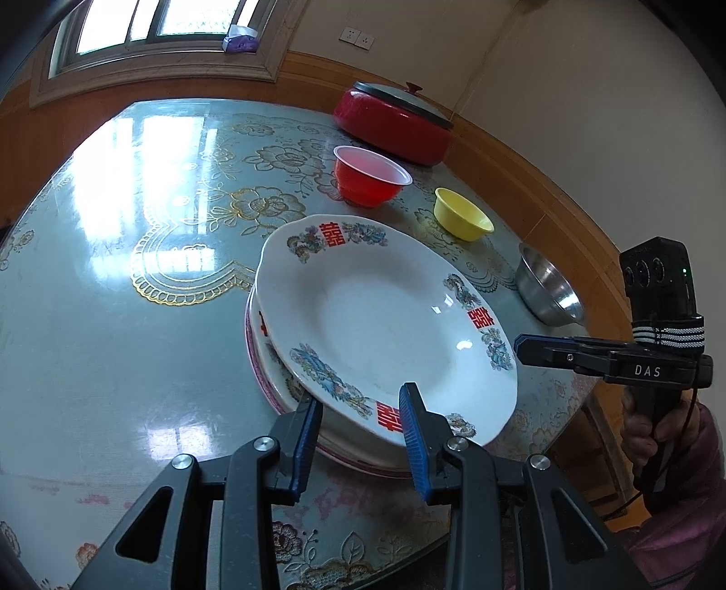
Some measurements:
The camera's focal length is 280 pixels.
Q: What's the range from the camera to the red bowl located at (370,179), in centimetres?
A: 31.4 cm.
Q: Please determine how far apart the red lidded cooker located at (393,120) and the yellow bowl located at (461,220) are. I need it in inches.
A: 13.7 in.
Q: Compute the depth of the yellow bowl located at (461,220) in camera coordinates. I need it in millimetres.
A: 388 mm.
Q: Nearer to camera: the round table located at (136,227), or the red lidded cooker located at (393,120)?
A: The round table.
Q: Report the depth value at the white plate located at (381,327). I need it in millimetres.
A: 206 mm.
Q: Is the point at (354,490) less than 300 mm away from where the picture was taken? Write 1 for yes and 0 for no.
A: 1
